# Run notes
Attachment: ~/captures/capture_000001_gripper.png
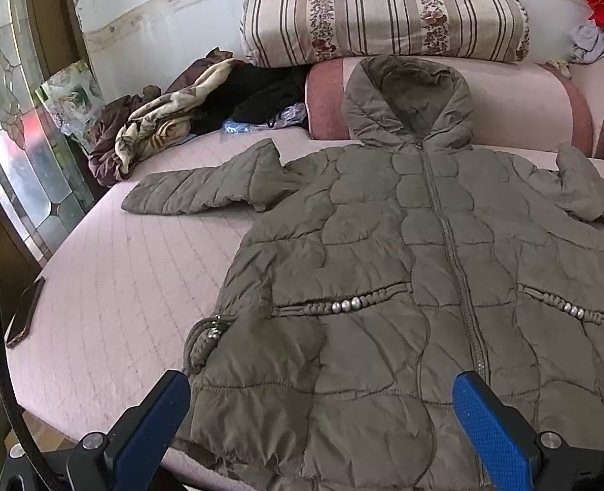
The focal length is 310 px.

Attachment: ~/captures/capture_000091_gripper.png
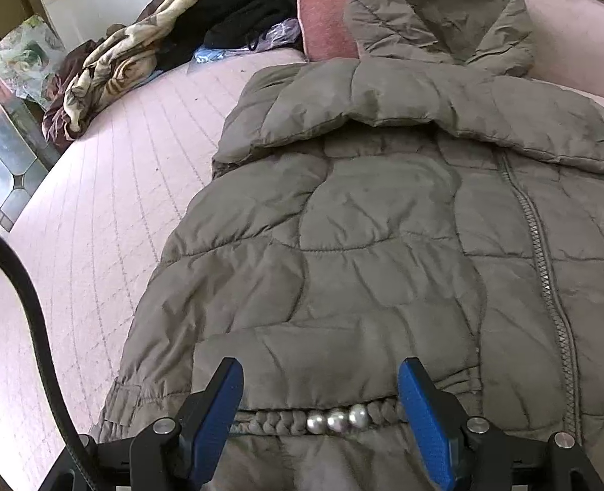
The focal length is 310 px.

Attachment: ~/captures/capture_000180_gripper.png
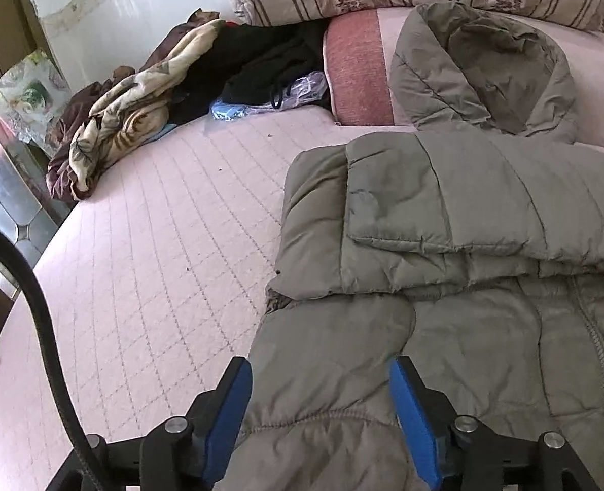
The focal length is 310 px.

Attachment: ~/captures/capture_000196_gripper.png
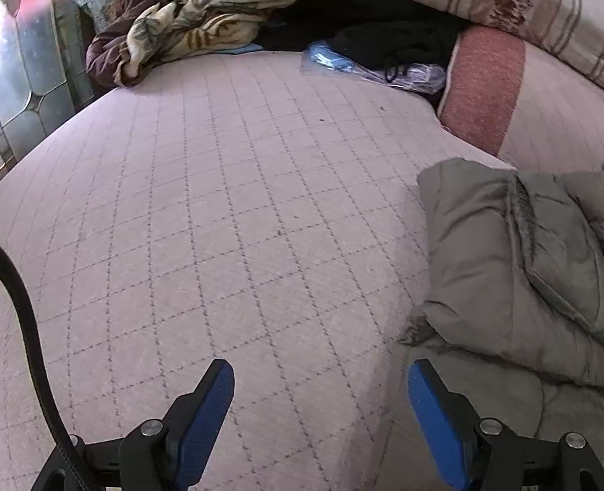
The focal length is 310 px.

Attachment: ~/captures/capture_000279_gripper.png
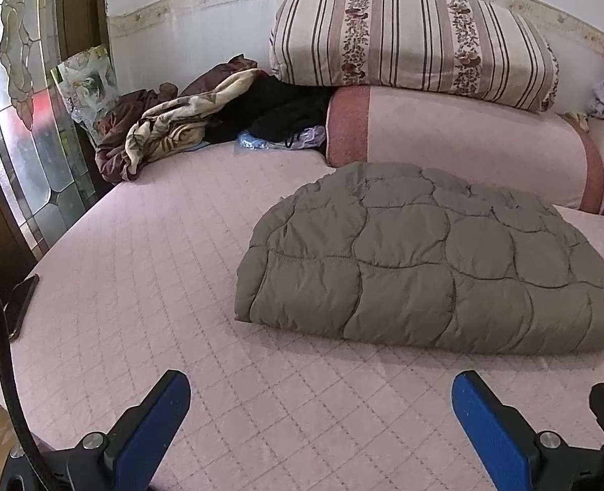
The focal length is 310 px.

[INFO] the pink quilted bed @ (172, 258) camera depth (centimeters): 47.4
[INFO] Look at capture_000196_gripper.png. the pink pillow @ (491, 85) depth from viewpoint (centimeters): 37.4
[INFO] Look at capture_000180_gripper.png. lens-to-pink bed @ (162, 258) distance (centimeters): 33.7
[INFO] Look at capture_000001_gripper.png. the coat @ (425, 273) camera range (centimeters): 29.8
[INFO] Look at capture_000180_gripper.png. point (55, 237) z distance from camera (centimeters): 49.9
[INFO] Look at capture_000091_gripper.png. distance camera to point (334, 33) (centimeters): 47.5
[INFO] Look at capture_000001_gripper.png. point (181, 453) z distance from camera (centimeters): 22.3
